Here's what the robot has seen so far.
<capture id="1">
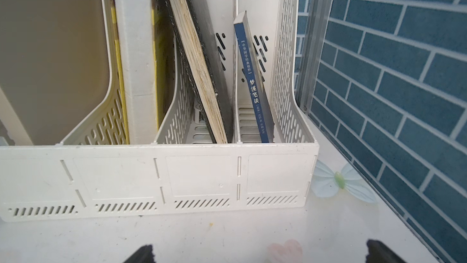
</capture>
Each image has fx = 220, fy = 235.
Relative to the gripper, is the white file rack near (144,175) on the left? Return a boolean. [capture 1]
True
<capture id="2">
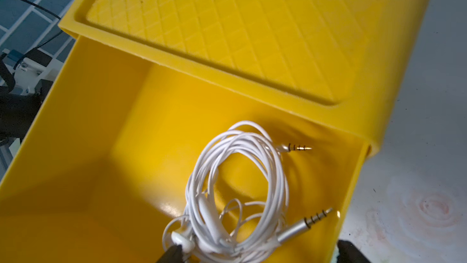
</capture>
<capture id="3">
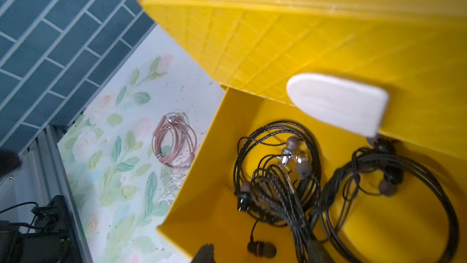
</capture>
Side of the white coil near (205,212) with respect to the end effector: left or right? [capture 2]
Left.
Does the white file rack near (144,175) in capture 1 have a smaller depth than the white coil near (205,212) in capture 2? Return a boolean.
False
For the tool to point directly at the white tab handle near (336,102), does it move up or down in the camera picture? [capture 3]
Up.
